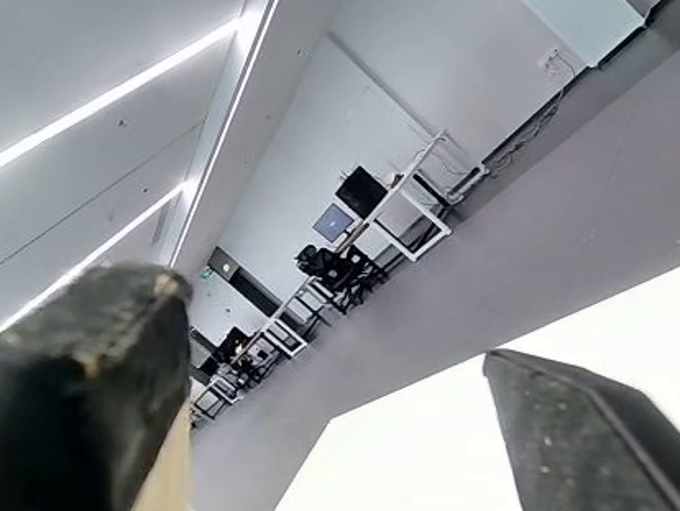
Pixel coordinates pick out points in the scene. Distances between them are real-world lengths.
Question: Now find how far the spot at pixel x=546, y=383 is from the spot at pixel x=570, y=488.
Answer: 0.015 m

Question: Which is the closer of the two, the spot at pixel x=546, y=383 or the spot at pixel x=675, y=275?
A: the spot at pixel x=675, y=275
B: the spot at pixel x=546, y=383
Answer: B

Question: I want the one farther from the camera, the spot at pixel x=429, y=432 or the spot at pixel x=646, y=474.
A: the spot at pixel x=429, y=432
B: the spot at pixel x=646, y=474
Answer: A

